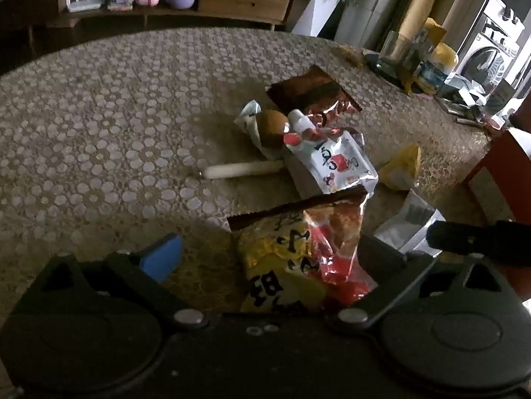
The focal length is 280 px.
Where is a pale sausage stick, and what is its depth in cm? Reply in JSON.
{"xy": [240, 169], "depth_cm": 23.7}
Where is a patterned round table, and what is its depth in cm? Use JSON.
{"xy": [90, 125], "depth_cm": 23.5}
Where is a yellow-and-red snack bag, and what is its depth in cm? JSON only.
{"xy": [296, 253], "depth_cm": 13.8}
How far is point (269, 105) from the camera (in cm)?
32.2
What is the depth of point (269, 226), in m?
0.160
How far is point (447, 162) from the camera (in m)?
0.357
